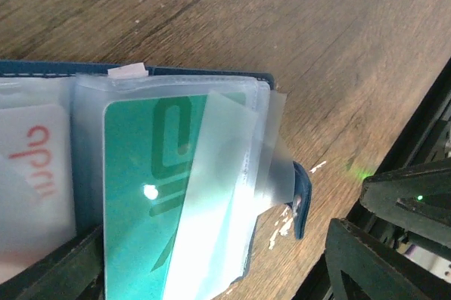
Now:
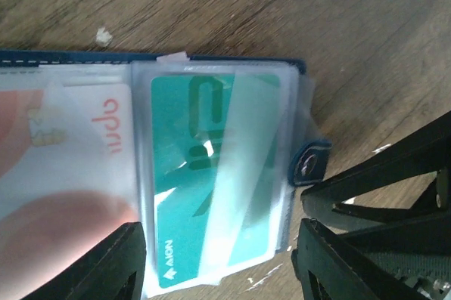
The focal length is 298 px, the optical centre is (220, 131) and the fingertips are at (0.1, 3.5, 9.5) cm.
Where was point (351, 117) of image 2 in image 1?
[288, 137]
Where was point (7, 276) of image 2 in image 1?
out of view
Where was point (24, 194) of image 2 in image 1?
out of view
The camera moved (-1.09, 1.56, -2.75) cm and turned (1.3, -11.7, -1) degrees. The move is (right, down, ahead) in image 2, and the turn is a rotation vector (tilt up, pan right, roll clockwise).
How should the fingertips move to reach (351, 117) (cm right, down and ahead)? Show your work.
Match in image 1: (288, 137)
Lens distortion: small
With the camera's turn undone = (288, 137) rotated by (-1.3, 11.7, 1) degrees = (356, 146)
Parallax in y = 146 - 117 = 29 px
Pixels from centre = 146 - 131 = 15 px
Depth = (focal length * move down - pixels from centre * move ahead) / parallax = (298 * 1.56 - 15 * (-2.75)) / 29 = (464.88 - (-41.25)) / 29 = 506.13 / 29 = 17.5 cm
Right of the camera = (x - centre x) * depth / focal length = (351 - 220) * 17.5 / 298 = 7.7 cm
Down from the camera = (y - centre y) * depth / focal length = (117 - 131) * 17.5 / 298 = -0.8 cm
From the fingertips = (right, down, depth) - fingertips = (7.7, -0.8, 17.5) - (0.1, 3.5, 9.5) = (7.6, -4.3, 8.0) cm
Is that point where the fingertips would close? no
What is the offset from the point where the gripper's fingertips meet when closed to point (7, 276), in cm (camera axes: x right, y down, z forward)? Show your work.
Match in image 1: out of view, so can't triangulate
Depth ≈ 9.3 cm
Right of the camera = (x - centre x) * depth / focal length = (7 - 220) * 9.3 / 298 = -6.6 cm
Down from the camera = (y - centre y) * depth / focal length = (276 - 131) * 9.3 / 298 = 4.5 cm
From the fingertips = (right, down, depth) - fingertips = (-6.6, 4.5, 9.3) - (0.1, 3.5, 9.5) = (-6.7, 1.0, -0.2) cm
Is that point where the fingertips would close? no
